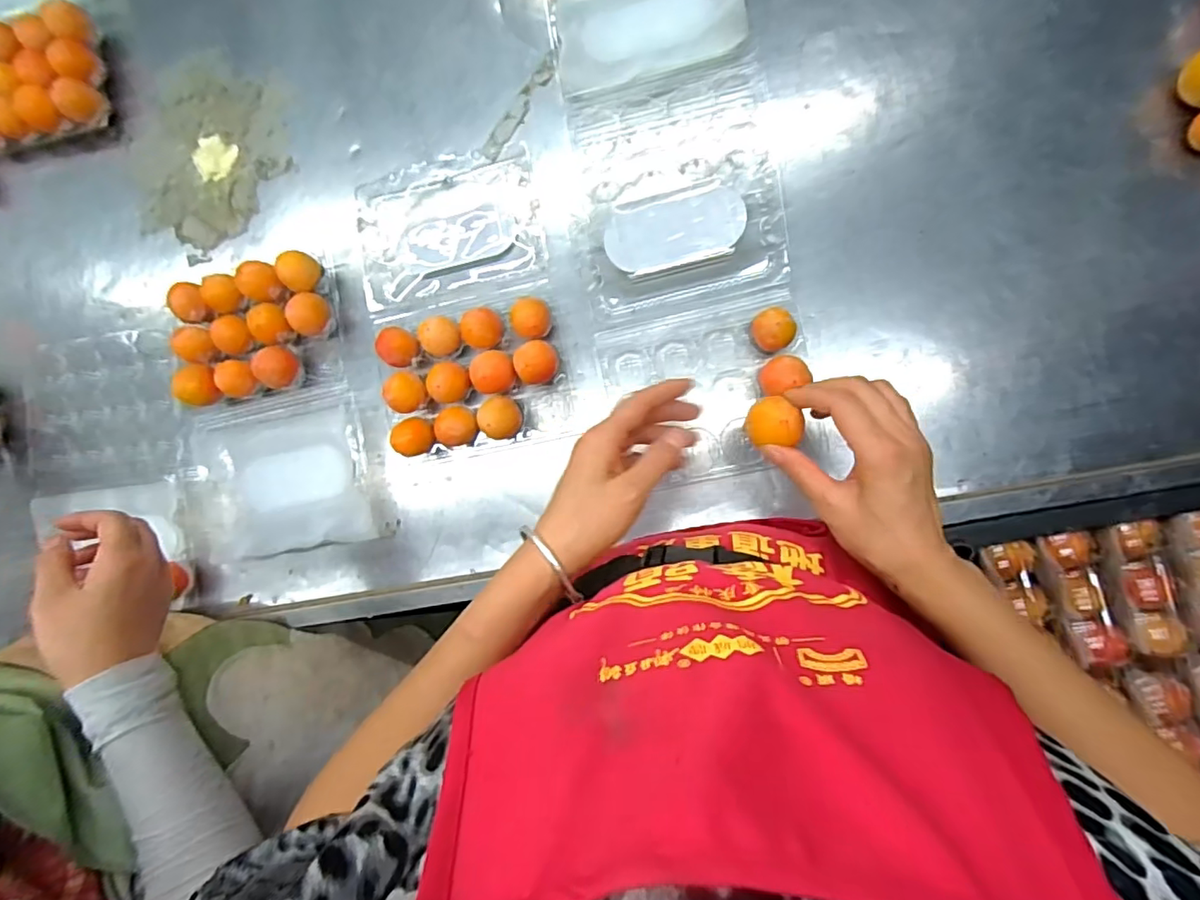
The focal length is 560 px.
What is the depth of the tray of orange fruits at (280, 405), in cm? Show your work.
Opposite edges: (242, 262), (315, 548)
True size ≈ 31.6 cm
Size in pixels = √((315 − 242)² + (548 − 262)²) = 295 px
Distance = focal length × true size / size in pixels = 560 × 31.6 / 295 = 60.0 cm
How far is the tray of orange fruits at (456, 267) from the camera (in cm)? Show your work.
Opposite edges: (422, 162), (480, 455)
True size ≈ 30.8 cm
Size in pixels = √((480 − 422)² + (455 − 162)²) = 299 px
Distance = focal length × true size / size in pixels = 560 × 30.8 / 299 = 57.7 cm
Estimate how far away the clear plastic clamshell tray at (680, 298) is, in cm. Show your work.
Opposite edges: (668, 86), (717, 474)
True size ≈ 38.2 cm
Size in pixels = √((717 − 668)² + (474 − 86)²) = 391 px
Distance = focal length × true size / size in pixels = 560 × 38.2 / 391 = 54.7 cm
